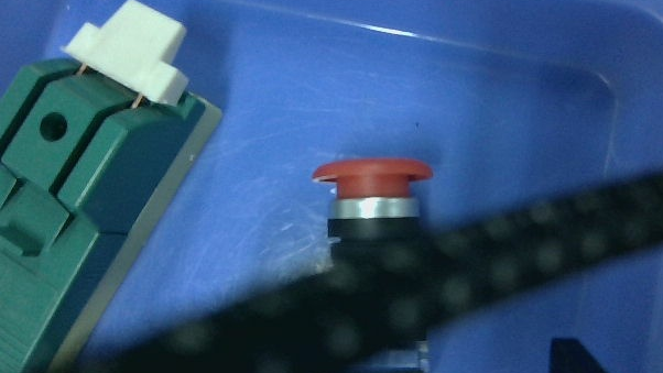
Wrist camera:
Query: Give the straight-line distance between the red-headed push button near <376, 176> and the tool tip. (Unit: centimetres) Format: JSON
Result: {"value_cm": 5.6}
